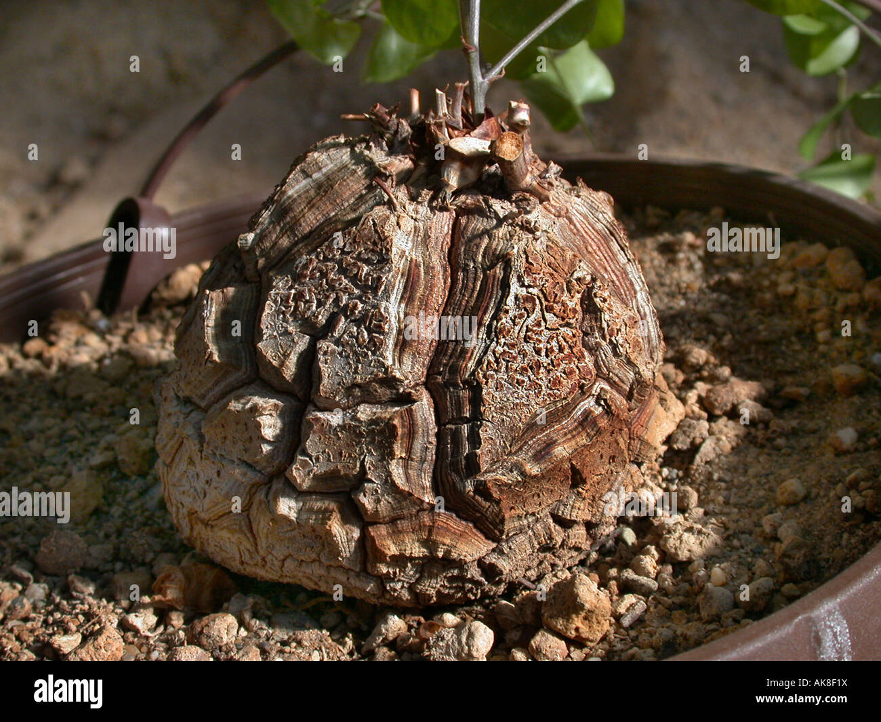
What's the minimum gripper opening that fits around the cracked caudex bark near (396, 398)?
Options: 6 cm | 11 cm
-> 11 cm
What depth does the camera see the cracked caudex bark near (396, 398) at?
Options: 44 cm | 26 cm | 74 cm | 16 cm
-> 26 cm
